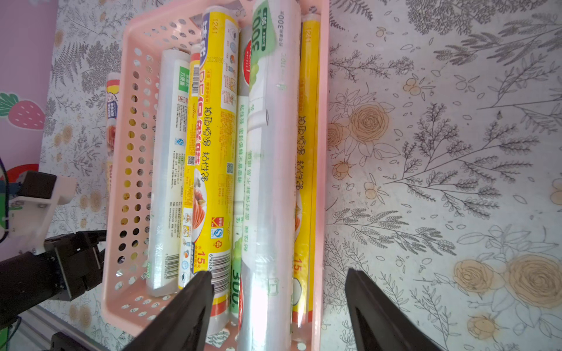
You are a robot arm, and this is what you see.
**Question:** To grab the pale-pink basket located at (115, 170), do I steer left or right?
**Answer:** My answer: left.

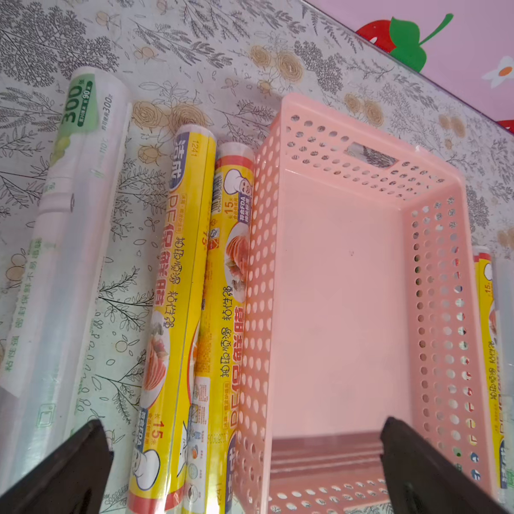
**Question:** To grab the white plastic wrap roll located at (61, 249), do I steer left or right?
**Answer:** My answer: left.

